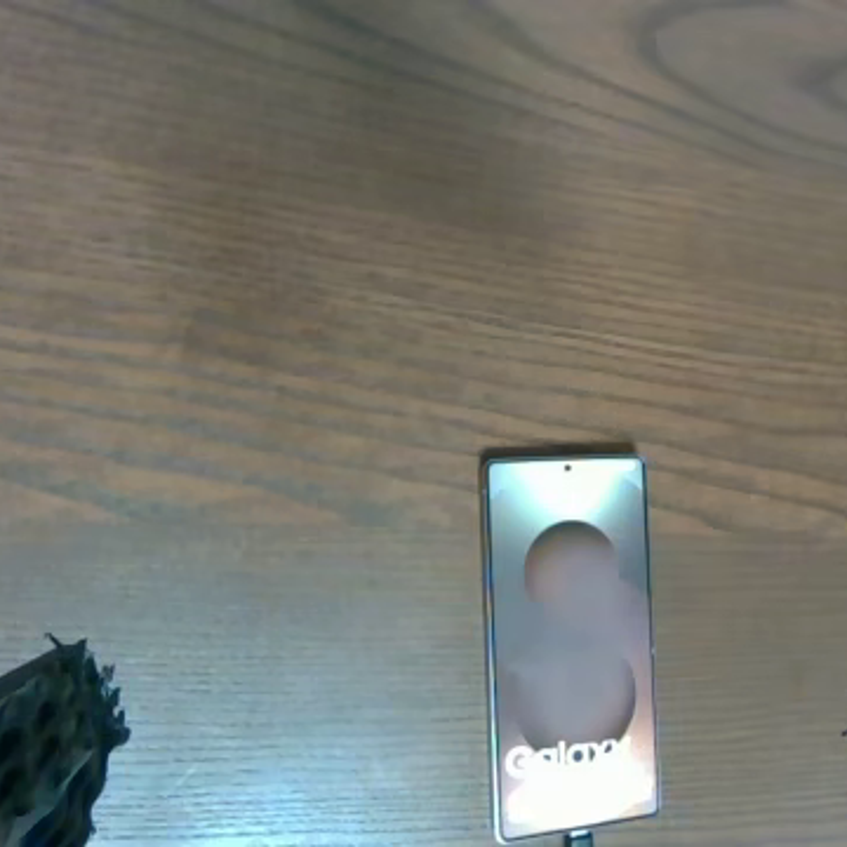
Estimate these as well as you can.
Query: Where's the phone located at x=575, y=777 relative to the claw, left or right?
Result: right
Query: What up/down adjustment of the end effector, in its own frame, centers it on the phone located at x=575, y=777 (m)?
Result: down by 0.209
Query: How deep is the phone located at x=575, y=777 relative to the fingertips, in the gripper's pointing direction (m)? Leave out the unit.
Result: 0.157
